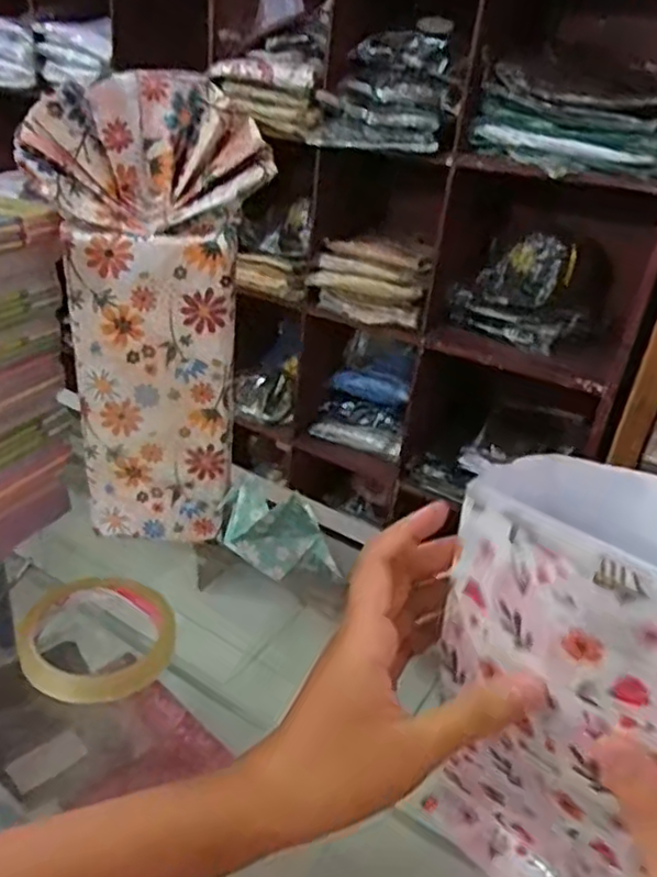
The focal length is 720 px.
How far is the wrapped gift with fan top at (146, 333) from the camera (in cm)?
47.1
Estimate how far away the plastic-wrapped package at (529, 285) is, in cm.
131.0
